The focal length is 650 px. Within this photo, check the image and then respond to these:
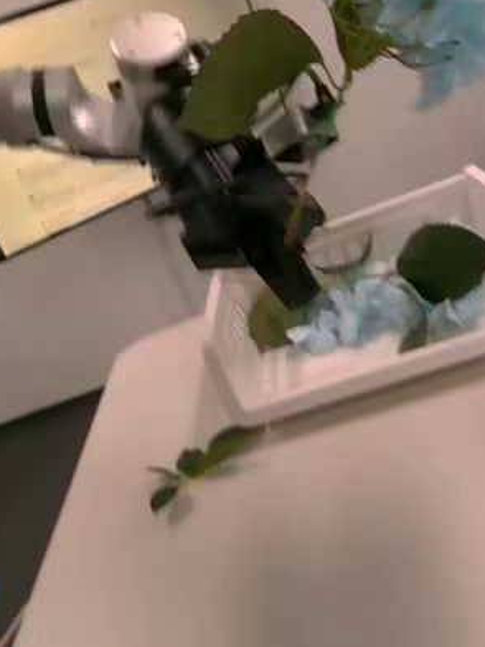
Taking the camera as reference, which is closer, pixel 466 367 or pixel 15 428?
pixel 466 367

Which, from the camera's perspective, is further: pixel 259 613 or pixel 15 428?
pixel 15 428

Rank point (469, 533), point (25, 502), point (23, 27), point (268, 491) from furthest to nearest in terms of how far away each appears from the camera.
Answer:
point (25, 502) → point (23, 27) → point (268, 491) → point (469, 533)

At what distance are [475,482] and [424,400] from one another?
0.427 feet

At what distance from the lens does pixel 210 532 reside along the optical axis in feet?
2.022

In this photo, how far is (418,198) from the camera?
84.5 cm

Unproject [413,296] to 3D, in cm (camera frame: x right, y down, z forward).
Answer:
(19.7, -3.3, 75.9)

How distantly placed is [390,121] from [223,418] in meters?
1.795

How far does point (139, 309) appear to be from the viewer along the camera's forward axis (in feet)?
8.375

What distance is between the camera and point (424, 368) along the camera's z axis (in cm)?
66.7

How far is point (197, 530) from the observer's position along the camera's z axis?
626mm

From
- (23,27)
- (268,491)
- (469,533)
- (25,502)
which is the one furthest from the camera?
(25,502)

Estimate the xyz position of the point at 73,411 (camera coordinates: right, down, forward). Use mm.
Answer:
(-697, 357, 2709)

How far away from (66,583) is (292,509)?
0.226 m

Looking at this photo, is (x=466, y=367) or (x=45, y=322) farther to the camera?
(x=45, y=322)

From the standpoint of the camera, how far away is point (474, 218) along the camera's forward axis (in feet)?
2.706

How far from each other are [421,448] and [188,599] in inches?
9.42

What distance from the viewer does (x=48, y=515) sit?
213.7cm

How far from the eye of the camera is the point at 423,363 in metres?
0.661

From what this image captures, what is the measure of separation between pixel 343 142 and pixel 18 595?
5.804 feet

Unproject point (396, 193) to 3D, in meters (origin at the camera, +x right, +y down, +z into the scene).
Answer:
(0.567, -0.480, 2.365)

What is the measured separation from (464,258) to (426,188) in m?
0.172

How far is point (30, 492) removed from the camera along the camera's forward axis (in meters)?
2.296
